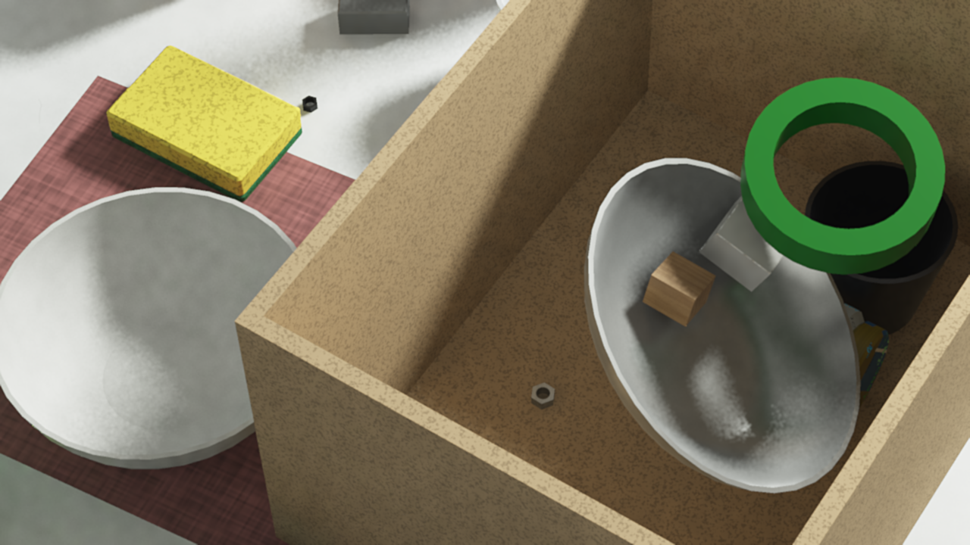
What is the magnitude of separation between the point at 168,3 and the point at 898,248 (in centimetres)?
56.5

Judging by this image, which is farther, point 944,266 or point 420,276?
point 944,266

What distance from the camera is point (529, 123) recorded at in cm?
136.0

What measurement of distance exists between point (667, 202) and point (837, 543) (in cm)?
24.4

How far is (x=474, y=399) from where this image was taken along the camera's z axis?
54.62 inches

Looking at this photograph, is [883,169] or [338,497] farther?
[883,169]

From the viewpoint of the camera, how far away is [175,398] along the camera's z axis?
1391mm

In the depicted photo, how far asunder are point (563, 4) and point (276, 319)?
0.881 feet

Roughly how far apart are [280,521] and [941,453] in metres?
0.367

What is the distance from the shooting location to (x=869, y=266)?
1.250 meters

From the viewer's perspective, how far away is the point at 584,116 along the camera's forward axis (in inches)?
56.55

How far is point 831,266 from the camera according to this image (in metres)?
1.249

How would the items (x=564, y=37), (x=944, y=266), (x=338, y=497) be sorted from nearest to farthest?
(x=338, y=497) → (x=564, y=37) → (x=944, y=266)

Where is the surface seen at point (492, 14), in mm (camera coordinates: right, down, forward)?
(5, -170, 1562)

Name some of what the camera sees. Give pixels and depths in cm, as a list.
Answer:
- block (679, 288): 125.6 cm
- bowl (736, 356): 130.3 cm

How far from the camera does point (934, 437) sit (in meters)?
1.243

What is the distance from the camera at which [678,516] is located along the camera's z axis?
1.340 meters

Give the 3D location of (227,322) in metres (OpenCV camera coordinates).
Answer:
(-0.154, 0.030, 1.417)
